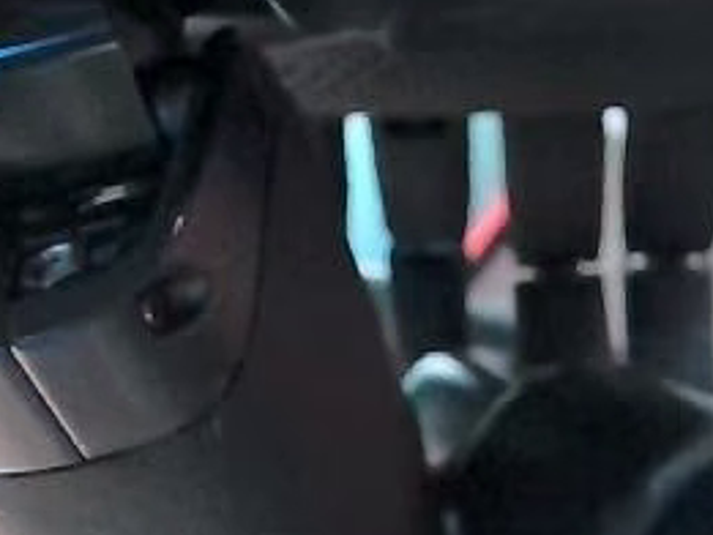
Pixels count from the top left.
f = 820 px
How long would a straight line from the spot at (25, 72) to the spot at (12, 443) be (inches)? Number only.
1.1
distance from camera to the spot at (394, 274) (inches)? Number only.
6.0
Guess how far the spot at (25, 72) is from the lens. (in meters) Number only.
0.065
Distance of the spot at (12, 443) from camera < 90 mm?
Yes
